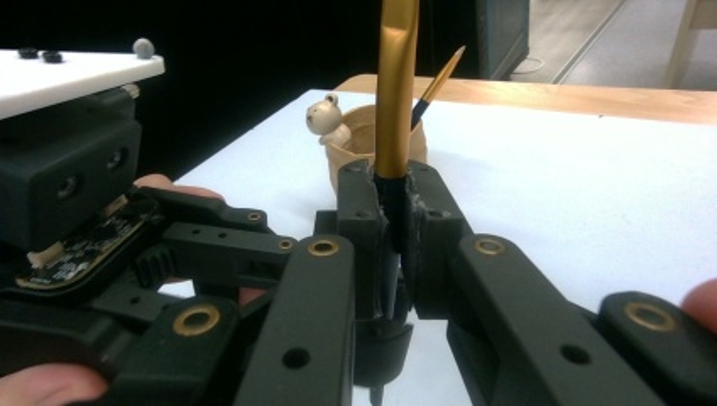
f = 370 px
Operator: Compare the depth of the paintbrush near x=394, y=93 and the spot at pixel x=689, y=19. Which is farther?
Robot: The spot at pixel x=689, y=19.
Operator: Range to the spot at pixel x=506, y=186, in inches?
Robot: 11.9 inches.
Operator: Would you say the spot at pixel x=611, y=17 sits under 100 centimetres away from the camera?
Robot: No.
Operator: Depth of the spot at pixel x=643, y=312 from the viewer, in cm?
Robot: 6.3 centimetres.
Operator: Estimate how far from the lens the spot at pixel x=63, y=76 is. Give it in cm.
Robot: 11.3 centimetres.
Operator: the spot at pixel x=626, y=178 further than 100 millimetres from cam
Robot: Yes.
